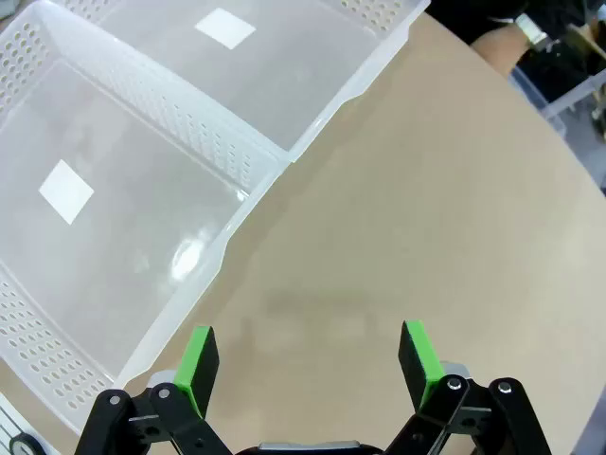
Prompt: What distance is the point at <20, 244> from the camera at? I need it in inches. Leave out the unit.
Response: 8.9

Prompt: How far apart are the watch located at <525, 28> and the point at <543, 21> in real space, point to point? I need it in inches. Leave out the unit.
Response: 1.2

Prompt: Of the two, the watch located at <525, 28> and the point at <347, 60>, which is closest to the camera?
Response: point at <347, 60>

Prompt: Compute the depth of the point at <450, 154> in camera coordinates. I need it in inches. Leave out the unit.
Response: 11.9

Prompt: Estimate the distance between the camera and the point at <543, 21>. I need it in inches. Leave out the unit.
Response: 12.5

